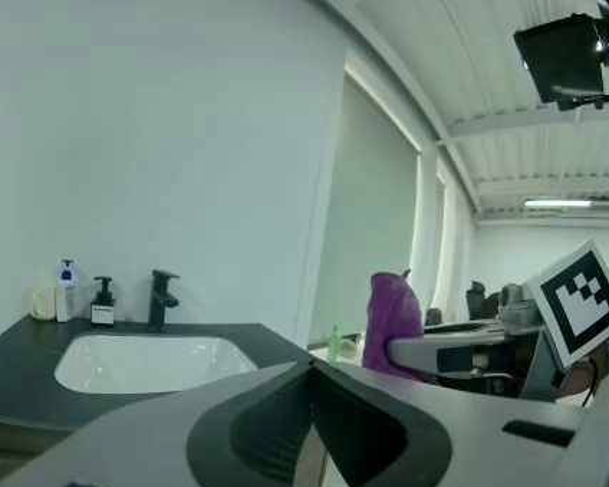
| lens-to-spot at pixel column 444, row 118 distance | 223 cm |
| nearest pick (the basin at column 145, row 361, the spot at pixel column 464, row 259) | the basin at column 145, row 361 |
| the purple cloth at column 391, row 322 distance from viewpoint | 18 cm |
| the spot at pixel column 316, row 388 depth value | 9 cm |
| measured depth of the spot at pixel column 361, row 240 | 165 cm |
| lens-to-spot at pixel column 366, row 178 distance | 171 cm |
